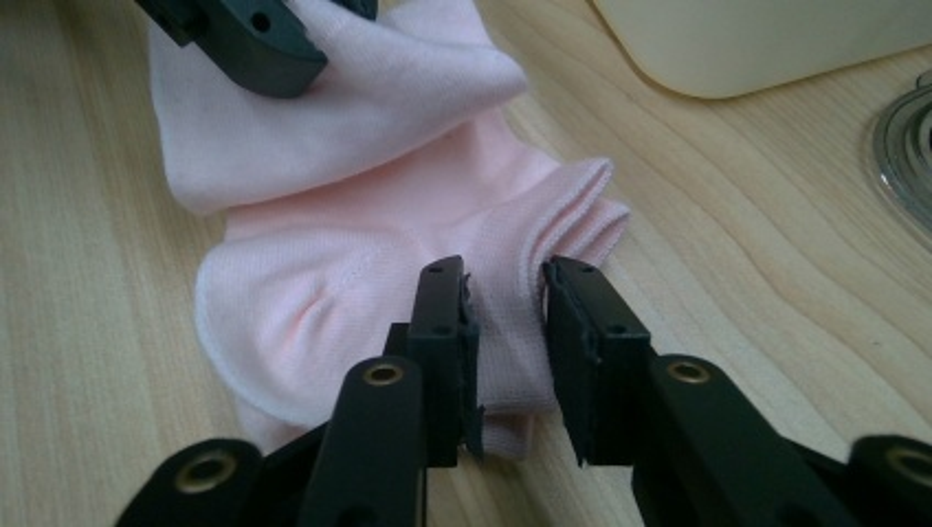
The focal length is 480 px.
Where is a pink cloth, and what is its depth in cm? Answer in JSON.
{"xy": [335, 227], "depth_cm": 10.5}
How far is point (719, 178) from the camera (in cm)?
13.6
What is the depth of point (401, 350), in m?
0.075
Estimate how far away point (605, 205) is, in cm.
10.7
